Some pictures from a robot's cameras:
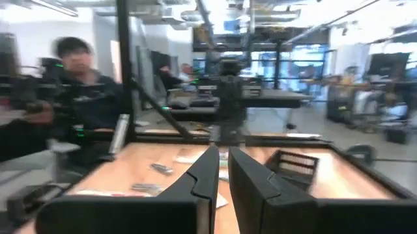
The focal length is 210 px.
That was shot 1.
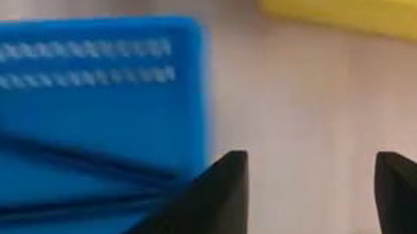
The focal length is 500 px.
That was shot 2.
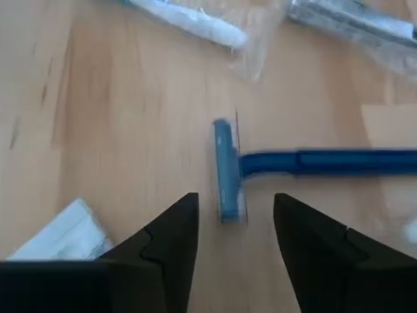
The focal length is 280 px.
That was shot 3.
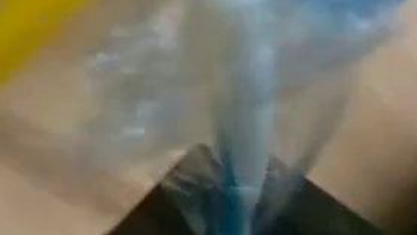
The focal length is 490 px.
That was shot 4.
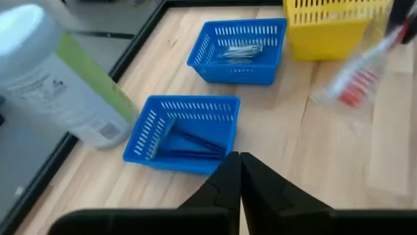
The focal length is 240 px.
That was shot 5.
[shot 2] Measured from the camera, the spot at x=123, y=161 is 9.9 inches away.
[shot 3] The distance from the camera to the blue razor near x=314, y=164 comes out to 4.6 inches.
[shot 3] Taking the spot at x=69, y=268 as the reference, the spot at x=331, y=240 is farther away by 1.2 inches.
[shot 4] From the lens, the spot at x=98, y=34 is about 4.5 inches away.
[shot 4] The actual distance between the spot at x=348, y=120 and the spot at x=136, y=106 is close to 2.6 inches.
